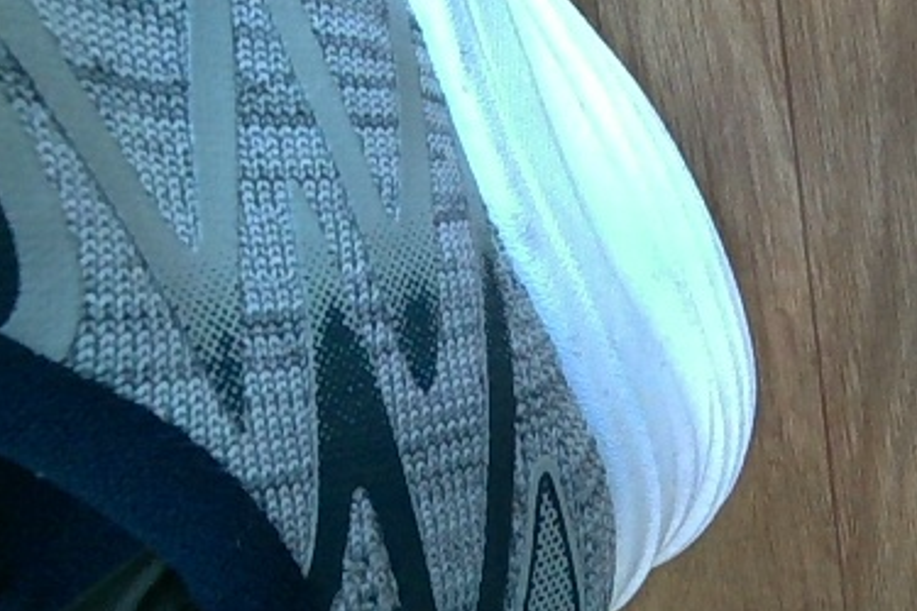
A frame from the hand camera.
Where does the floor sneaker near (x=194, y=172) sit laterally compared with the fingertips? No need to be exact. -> Something like 4 centimetres to the left.
